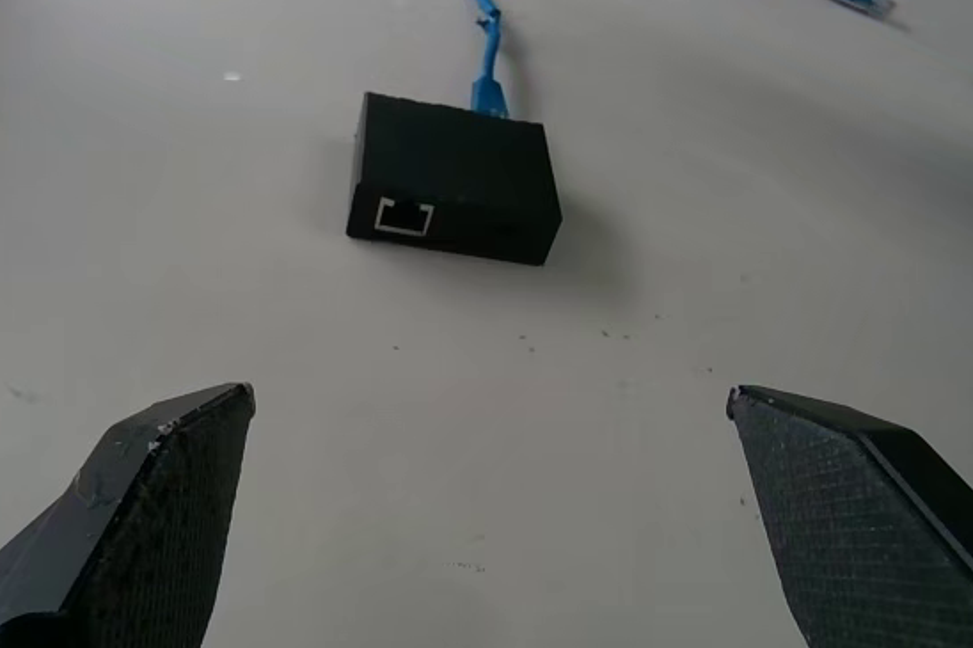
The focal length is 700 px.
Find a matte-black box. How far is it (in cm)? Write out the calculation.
Pixel: (450, 180)
Endpoints: (356, 164), (556, 195)
Size in pixels = √((556 - 356)² + (195 - 164)²) = 202 px
Actual size ≈ 5.8 cm
Distance from the camera = focal length · actual size / size in pixels = 700 · 5.8 / 202 = 20.1 cm
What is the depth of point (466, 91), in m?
0.250
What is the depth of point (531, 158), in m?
0.209
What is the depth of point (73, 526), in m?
0.063
